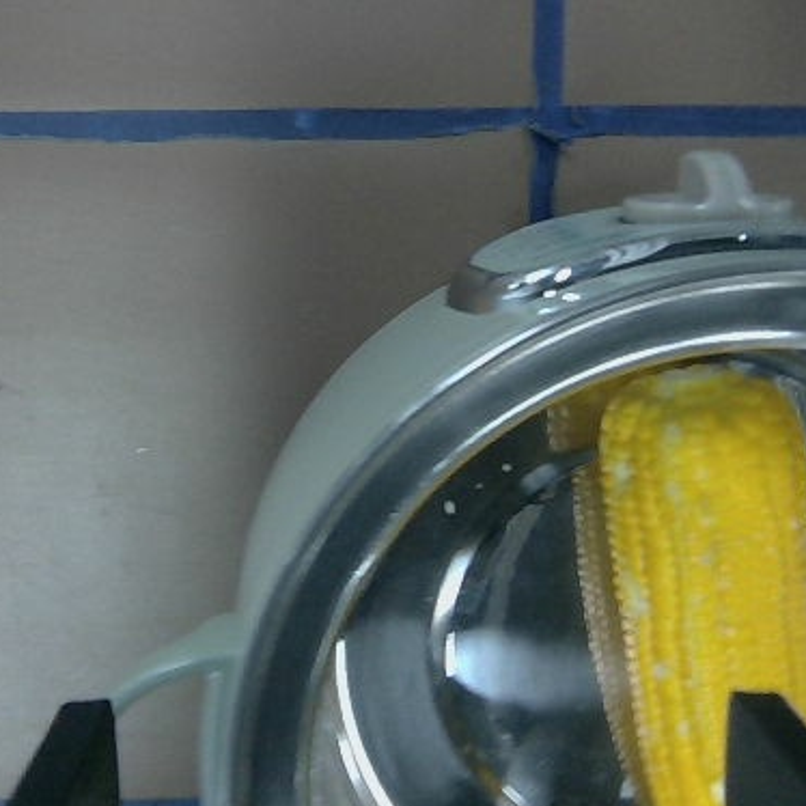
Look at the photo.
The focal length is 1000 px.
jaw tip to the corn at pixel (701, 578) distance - 112 millimetres
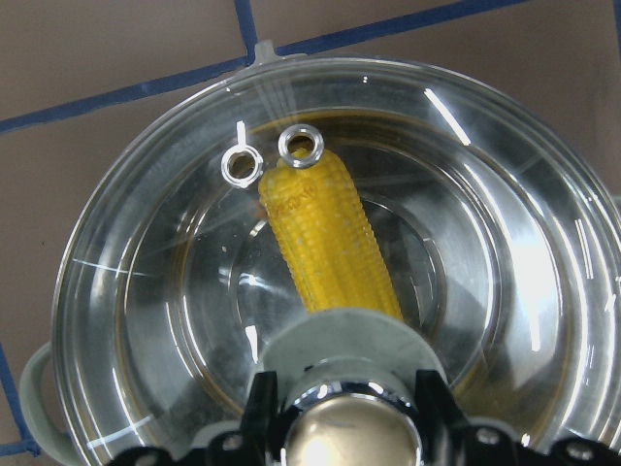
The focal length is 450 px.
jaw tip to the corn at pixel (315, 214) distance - 92 millimetres
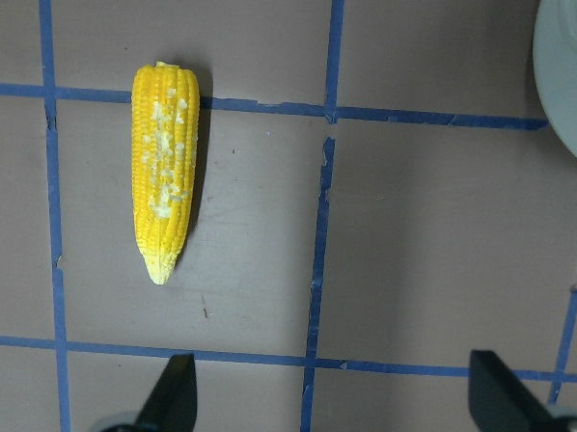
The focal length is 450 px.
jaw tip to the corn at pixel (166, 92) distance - 242 millimetres
